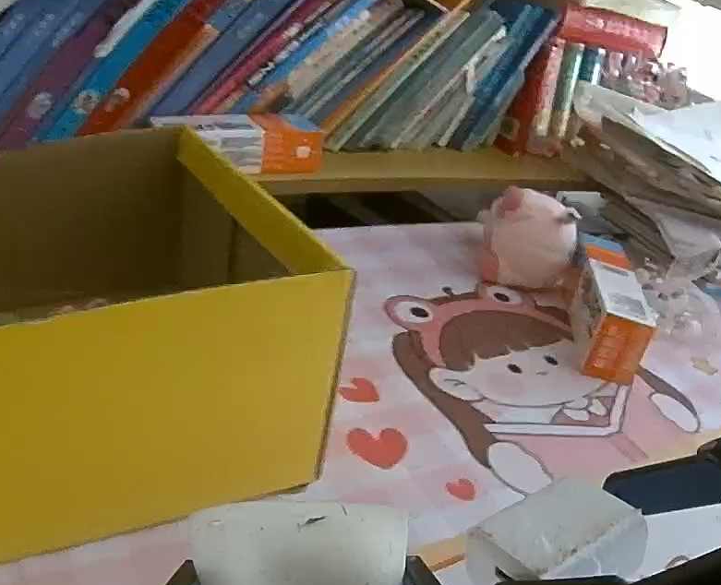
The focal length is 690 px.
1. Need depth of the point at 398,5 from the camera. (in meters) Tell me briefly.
The camera sees the point at 398,5 at a depth of 0.655 m.
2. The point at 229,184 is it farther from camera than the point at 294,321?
yes
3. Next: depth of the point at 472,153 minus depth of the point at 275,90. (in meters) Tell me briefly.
In this image, the point at 472,153 is behind the point at 275,90 by roughly 0.150 m.
